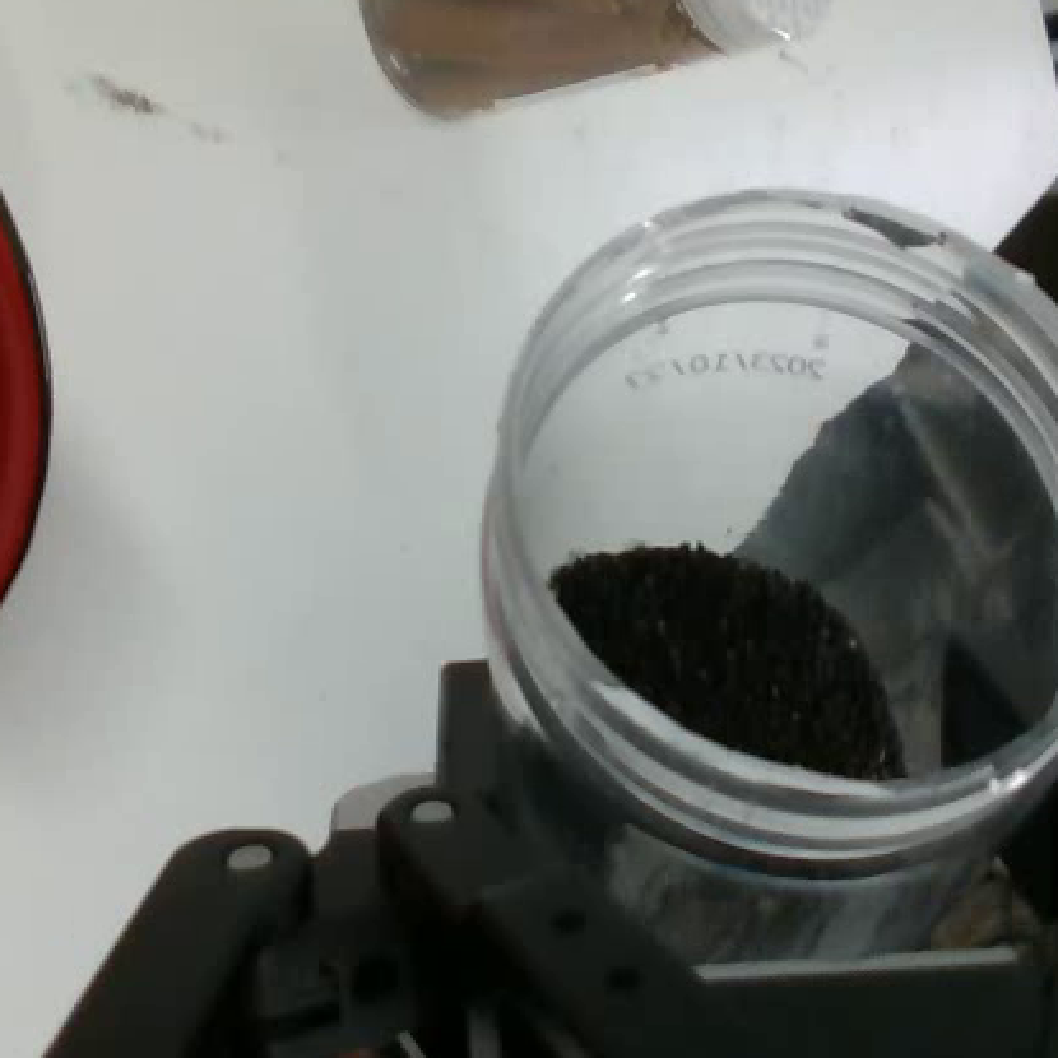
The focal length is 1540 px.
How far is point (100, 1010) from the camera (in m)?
0.115
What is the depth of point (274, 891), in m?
0.132
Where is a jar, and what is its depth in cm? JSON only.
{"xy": [485, 14], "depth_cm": 42.3}
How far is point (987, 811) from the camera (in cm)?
15.2
